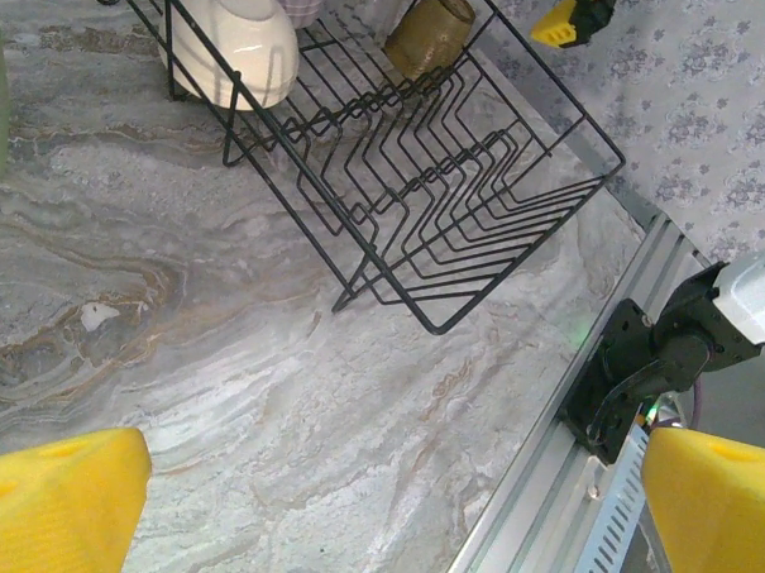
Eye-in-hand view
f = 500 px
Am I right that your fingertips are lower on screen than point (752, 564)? Nope.
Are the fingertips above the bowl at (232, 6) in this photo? Nope.
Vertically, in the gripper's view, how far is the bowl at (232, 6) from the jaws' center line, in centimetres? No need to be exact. Move 9 centimeters up.
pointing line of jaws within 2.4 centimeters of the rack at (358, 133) Nope
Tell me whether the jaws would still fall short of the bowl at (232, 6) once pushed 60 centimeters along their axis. Nope
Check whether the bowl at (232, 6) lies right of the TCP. Nope
